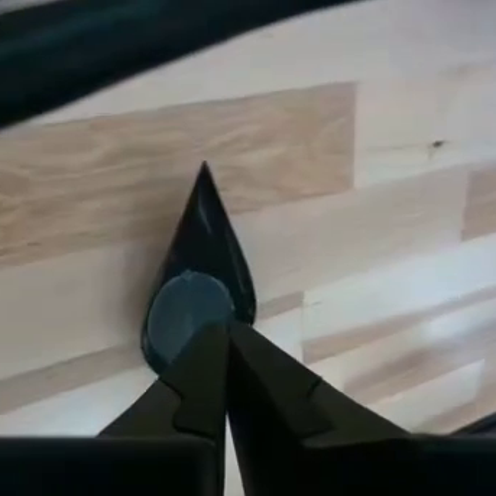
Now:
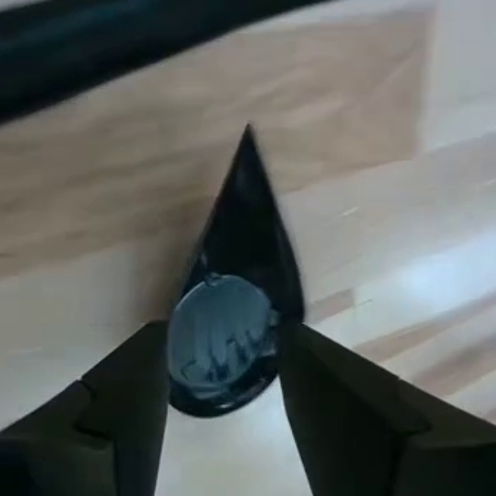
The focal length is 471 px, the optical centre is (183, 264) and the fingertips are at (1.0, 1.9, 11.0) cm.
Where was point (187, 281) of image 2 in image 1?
[164, 275]
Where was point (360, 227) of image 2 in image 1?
[306, 243]
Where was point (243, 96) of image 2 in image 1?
[208, 142]
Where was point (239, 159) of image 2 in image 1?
[197, 187]
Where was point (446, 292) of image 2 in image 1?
[387, 302]
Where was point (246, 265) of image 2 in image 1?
[208, 267]
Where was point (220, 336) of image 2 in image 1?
[191, 319]
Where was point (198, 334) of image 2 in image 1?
[174, 316]
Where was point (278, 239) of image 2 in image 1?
[230, 249]
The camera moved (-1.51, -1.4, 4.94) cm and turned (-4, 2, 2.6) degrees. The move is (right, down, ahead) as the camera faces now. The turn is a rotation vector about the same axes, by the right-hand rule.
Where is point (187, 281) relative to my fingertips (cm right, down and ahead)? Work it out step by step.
Same point in image 1: (164, 275)
Lens distortion: small
With the camera's turn undone = (164, 275) rotated by (4, -2, -2.6) degrees = (147, 243)
Shift in x = 147 - 187 = -40 px
Pixels from centre = 147 - 183 = -36 px
Depth = (focal length · move right - pixels from centre · move ahead) / shift = (471 · (-1.51) - (-36) · 4.94) / (-40) = (-711.21 - (-177.84)) / (-40) = -533.37 / (-40) = 13.3 cm
Right of the camera = (x - centre x) · depth / focal length = (187 - 183) · 13.3 / 471 = 0.1 cm
Down from the camera = (y - centre y) · depth / focal length = (281 - 264) · 13.3 / 471 = 0.5 cm
Offset = (right, down, depth) - fingertips = (0.1, 0.5, 13.3) - (1.0, 1.9, 11.0) = (-0.9, -1.4, 2.3) cm
Between the fingers? no
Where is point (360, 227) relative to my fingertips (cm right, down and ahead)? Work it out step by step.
Same point in image 1: (306, 243)
Lens distortion: small
With the camera's turn undone = (306, 243) rotated by (4, -2, -2.6) degrees = (287, 205)
Shift in x = 287 - 360 = -73 px
Pixels from centre = 287 - 183 = 104 px
Depth = (focal length · move right - pixels from centre · move ahead) / shift = (471 · (-1.51) - 104 · 4.94) / (-73) = (-711.21 - 513.76) / (-73) = -1224.97 / (-73) = 16.8 cm
Right of the camera = (x - centre x) · depth / focal length = (360 - 183) · 16.8 / 471 = 6.3 cm
Down from the camera = (y - centre y) · depth / focal length = (227 - 264) · 16.8 / 471 = -1.3 cm
Offset = (right, down, depth) - fingertips = (6.3, -1.3, 16.8) - (1.0, 1.9, 11.0) = (5.3, -3.2, 5.8) cm
Between the fingers? no
